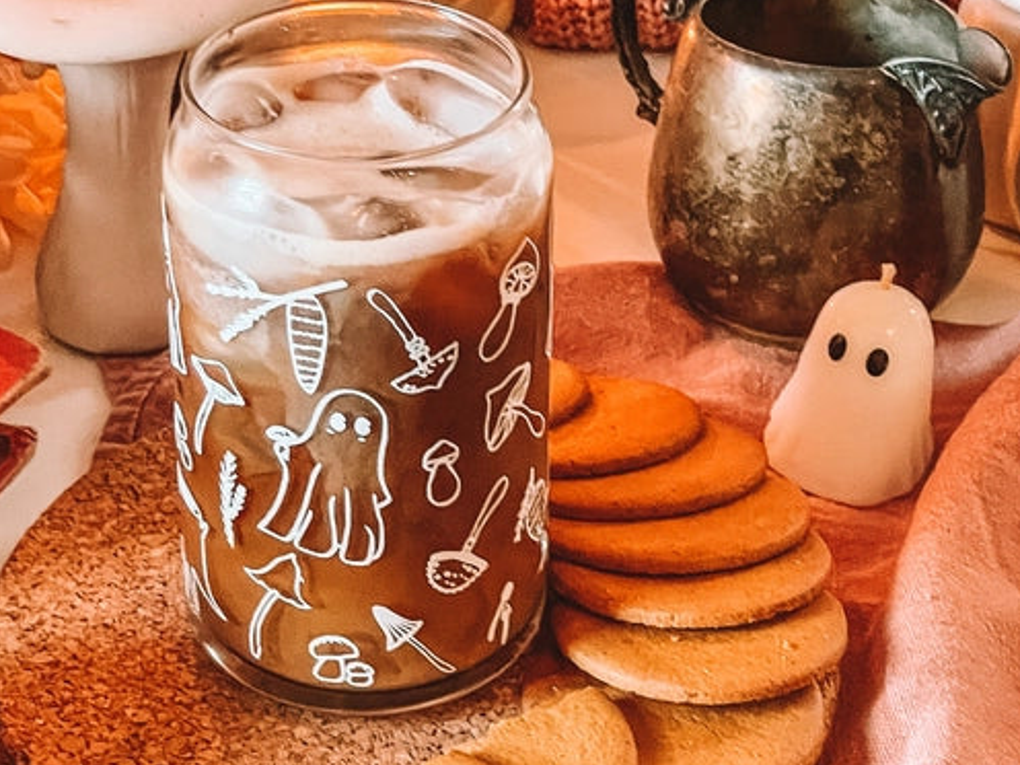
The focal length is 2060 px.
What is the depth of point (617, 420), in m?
0.61
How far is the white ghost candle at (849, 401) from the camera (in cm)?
64.4
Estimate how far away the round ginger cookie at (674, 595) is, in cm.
55.4
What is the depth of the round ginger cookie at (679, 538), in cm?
56.9
